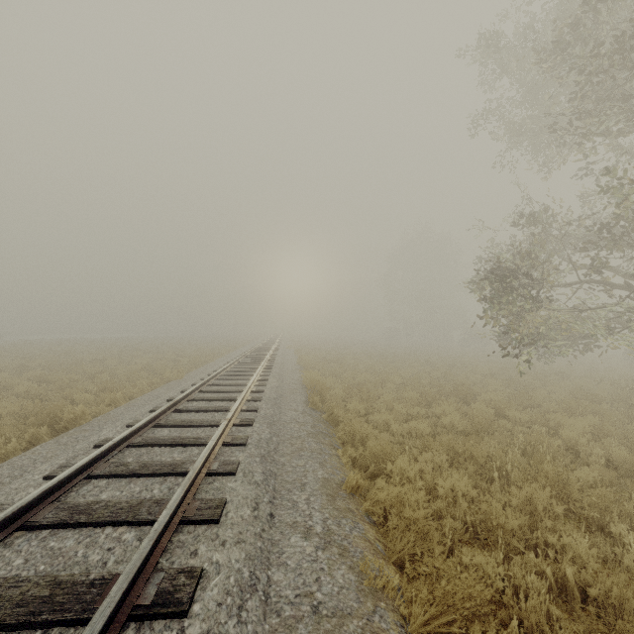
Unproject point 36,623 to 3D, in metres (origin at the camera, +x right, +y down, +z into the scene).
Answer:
(-1.93, 2.11, 2.18)

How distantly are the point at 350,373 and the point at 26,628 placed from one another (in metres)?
13.3

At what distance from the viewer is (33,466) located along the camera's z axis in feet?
16.2

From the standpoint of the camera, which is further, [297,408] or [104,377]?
[104,377]

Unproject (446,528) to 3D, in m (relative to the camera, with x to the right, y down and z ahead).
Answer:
(1.45, 2.38, 3.56)

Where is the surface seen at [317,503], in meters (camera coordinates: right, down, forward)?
(0.01, 2.41, 4.09)

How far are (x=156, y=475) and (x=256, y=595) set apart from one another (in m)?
2.45

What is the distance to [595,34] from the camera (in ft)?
26.6

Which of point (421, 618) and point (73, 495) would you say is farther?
point (73, 495)

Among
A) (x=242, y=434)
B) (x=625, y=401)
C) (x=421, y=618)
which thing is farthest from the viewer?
(x=625, y=401)

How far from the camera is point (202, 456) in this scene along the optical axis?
4523 millimetres

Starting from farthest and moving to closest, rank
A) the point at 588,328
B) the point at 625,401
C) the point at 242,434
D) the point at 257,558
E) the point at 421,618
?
the point at 625,401
the point at 588,328
the point at 242,434
the point at 257,558
the point at 421,618

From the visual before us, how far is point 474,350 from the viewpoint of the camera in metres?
34.1

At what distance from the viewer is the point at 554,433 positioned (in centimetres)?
867

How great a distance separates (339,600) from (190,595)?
1.20 m

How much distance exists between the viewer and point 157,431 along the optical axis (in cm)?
618

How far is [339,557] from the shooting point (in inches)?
125

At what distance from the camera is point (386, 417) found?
8.24m

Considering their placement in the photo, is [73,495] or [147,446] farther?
[147,446]

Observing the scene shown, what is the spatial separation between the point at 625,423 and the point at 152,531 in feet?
38.4

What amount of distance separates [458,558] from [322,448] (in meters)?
2.94

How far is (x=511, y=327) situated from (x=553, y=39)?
11841 mm

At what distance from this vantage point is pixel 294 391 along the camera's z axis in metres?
11.0
